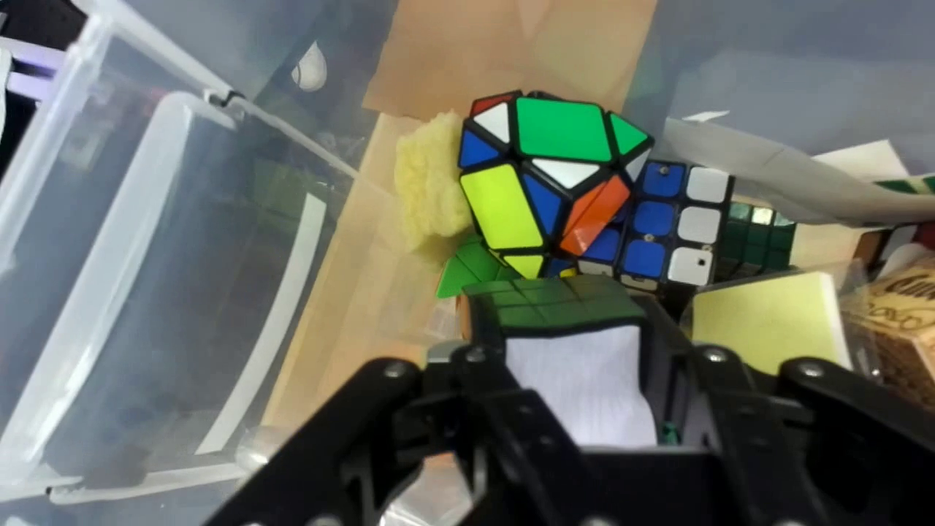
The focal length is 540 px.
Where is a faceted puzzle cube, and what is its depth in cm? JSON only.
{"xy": [553, 154], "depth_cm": 19.8}
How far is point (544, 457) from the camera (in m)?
0.085
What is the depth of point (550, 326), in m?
0.157
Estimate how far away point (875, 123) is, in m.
0.186
